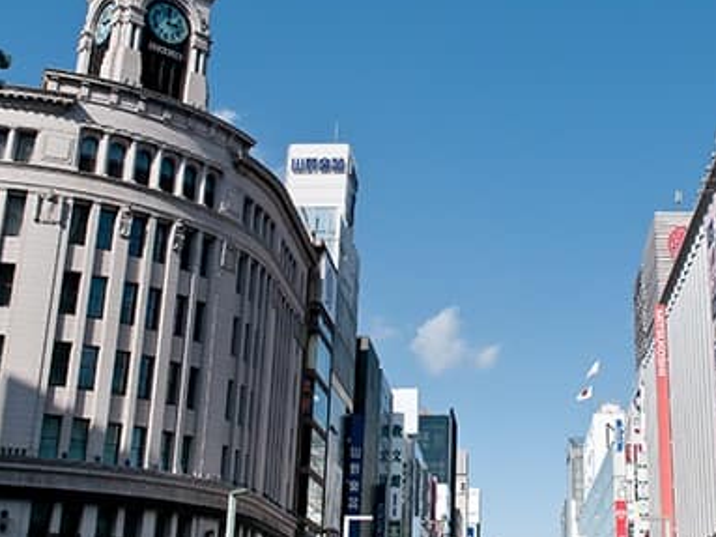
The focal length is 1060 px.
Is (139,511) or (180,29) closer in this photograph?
(139,511)

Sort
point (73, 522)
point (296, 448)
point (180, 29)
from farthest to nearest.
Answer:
point (296, 448) > point (180, 29) > point (73, 522)

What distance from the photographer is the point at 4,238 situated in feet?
166

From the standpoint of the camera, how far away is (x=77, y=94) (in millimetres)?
52921

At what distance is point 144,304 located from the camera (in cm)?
5242

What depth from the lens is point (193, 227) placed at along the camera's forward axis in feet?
181

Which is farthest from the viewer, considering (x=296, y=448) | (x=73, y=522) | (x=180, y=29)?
(x=296, y=448)

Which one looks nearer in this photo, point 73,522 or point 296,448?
point 73,522

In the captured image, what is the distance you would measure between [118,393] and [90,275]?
5.65 m

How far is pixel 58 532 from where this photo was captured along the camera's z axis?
1868 inches

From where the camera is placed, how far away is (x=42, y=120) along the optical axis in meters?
52.3

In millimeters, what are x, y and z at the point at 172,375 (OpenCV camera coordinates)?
(-8829, 5170, 53143)

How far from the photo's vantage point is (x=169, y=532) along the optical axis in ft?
166

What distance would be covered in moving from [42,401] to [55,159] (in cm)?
1135

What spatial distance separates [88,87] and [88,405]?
50.1 ft

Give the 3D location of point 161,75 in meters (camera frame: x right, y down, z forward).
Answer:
(-10.47, -10.43, 59.45)

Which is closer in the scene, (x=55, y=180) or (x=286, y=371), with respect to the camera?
(x=55, y=180)

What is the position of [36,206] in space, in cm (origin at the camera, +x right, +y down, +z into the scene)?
(-1460, -284, 5129)

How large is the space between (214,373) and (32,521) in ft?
37.7

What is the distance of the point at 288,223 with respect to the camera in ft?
222

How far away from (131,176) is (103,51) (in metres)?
9.86

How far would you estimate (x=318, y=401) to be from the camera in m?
76.2

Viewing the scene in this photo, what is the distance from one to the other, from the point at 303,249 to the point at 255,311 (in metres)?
13.2
